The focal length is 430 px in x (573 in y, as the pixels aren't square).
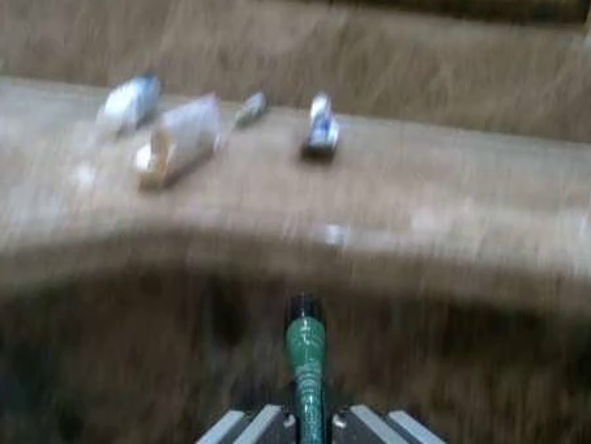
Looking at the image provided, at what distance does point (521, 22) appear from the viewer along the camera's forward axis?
0.652 m

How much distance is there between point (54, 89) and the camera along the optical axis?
695 mm

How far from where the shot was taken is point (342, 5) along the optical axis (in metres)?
0.663

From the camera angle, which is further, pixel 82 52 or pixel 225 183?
pixel 82 52

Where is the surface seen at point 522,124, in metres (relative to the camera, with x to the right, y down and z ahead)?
(0.359, -0.114, 0.685)

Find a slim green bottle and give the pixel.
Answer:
(305, 366)

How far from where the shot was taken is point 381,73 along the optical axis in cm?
68.2

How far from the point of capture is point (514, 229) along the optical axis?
1.215ft

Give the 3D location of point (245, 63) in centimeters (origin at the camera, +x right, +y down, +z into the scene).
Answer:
(-8.0, -18.9, 69.1)

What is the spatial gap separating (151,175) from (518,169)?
43.7cm

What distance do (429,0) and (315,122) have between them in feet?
0.756

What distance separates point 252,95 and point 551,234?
47.1cm

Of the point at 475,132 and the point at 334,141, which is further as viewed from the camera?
the point at 475,132

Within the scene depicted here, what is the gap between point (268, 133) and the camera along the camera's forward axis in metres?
0.578

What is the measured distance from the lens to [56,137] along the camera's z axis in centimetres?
48.4

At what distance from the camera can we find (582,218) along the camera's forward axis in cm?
41.1

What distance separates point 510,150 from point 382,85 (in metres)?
0.202

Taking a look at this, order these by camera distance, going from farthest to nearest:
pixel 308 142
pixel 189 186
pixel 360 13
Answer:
pixel 360 13, pixel 308 142, pixel 189 186
